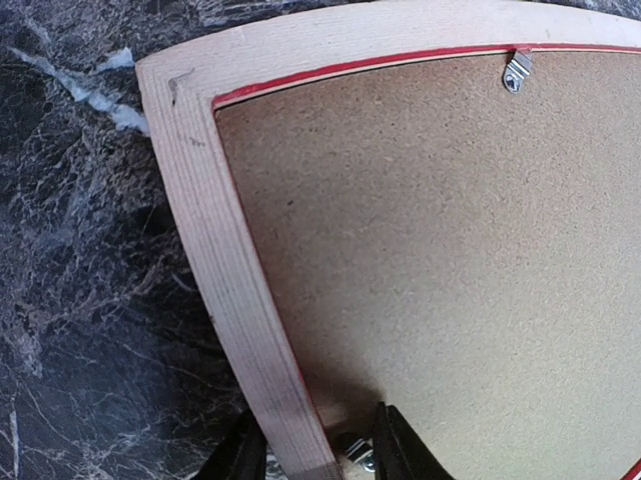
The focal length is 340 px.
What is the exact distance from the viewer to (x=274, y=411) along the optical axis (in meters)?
0.080

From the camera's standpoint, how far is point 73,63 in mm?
78

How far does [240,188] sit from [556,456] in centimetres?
19.3

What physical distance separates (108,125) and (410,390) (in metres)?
0.122

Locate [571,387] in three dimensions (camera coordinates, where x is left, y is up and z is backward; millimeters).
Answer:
(-118, -66, -115)

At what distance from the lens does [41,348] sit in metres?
0.086

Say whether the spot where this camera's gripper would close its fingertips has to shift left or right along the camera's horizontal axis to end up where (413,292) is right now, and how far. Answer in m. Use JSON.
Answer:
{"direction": "right", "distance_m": 0.027}

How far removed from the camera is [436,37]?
0.251 feet

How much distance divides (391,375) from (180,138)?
0.088m

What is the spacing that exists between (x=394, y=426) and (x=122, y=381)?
82mm

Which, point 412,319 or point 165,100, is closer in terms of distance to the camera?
point 165,100

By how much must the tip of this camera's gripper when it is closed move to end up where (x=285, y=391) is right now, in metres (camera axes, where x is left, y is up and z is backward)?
(0.009, 0.017, 0.012)

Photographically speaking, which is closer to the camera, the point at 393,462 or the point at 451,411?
the point at 393,462

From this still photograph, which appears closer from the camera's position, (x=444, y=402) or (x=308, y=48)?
(x=308, y=48)

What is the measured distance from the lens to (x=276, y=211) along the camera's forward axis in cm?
8.8

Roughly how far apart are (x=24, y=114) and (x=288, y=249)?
3.76 inches

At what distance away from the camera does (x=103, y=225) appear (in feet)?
0.282

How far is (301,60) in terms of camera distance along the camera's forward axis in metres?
0.072

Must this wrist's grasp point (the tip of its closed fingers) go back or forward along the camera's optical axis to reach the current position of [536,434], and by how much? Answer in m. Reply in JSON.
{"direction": "forward", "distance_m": 0.023}

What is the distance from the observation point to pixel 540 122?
95mm

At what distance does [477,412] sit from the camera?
106 millimetres

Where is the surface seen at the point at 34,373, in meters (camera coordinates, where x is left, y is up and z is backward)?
(0.096, -0.046, -0.086)

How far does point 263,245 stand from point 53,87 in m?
0.084

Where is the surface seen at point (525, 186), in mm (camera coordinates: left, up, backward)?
(-70, 18, -97)

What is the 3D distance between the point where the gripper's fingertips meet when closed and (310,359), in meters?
0.021
